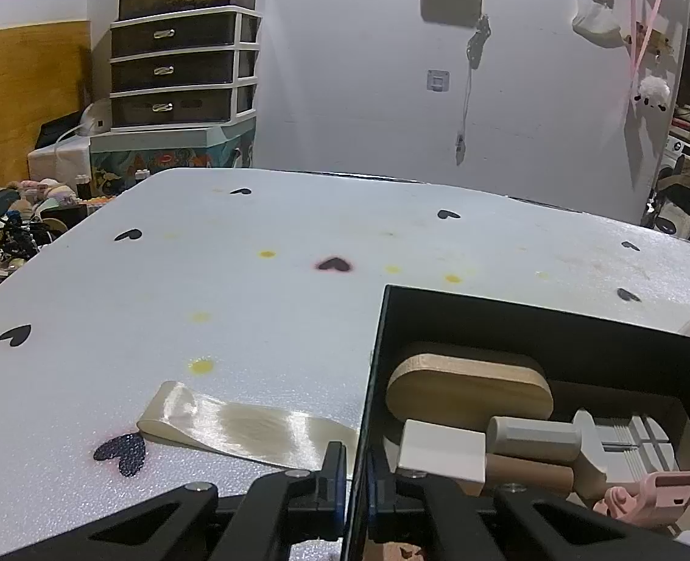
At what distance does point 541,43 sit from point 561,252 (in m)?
0.821

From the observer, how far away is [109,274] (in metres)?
0.359

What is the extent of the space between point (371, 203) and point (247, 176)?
18.8 cm

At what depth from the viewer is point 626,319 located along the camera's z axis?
35.2cm

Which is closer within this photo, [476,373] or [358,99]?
[476,373]

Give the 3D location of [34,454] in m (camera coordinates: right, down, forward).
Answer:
(-0.165, 0.084, 0.185)

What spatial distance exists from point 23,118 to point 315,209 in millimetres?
958

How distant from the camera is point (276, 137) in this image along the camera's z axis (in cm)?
120.5

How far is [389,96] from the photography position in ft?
3.678

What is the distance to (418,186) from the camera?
618 millimetres

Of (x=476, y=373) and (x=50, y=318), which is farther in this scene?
(x=50, y=318)

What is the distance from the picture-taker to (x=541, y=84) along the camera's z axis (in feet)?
3.387

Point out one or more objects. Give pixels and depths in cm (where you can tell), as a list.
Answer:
- pink toy [656,497]: 14.3 cm
- black box [541,318]: 21.7 cm
- white block [440,449]: 19.0 cm
- brown wooden roller [528,473]
- rounded wooden block [468,385]: 20.9 cm
- gray cylinder [535,437]: 19.2 cm

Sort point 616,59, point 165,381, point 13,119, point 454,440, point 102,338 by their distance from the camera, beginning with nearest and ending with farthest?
point 454,440, point 165,381, point 102,338, point 13,119, point 616,59

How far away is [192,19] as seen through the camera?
0.870 meters

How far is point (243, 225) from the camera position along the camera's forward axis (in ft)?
1.505

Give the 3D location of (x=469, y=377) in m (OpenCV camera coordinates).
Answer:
(0.060, 0.046, 0.209)

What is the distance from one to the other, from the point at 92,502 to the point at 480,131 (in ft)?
3.856
